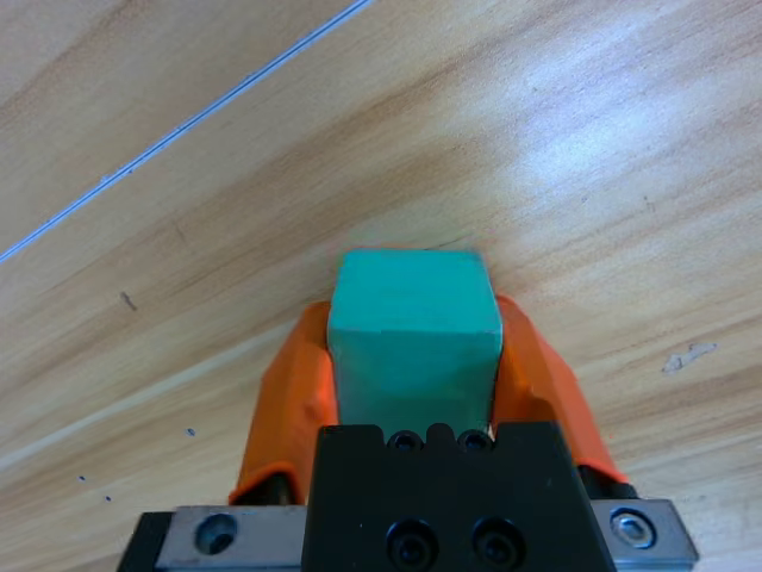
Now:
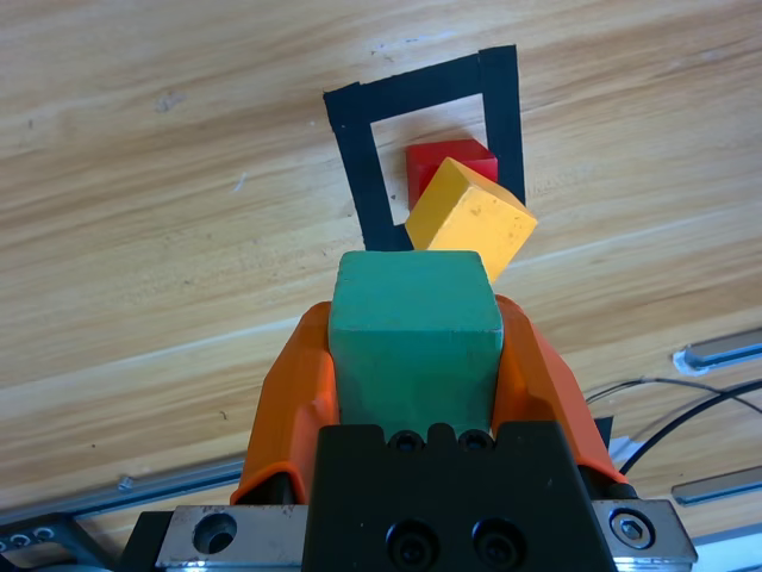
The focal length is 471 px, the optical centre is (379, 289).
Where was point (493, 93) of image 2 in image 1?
out of view
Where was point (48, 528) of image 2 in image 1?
out of view
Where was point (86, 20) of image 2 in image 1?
[584, 284]
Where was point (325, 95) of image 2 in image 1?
out of view
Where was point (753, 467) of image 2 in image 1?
out of view
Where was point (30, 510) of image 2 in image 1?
out of view
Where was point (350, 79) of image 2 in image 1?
out of view
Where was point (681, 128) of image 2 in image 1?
out of view
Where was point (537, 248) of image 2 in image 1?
out of view
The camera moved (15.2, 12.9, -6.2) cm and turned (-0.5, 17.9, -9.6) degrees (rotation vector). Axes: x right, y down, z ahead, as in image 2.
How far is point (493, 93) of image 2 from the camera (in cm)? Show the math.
Same point in image 1: out of view, so can't triangulate
Depth ≈ 25.1 cm
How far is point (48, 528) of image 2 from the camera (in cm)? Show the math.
Same point in image 1: out of view, so can't triangulate
Depth ≈ 36.5 cm
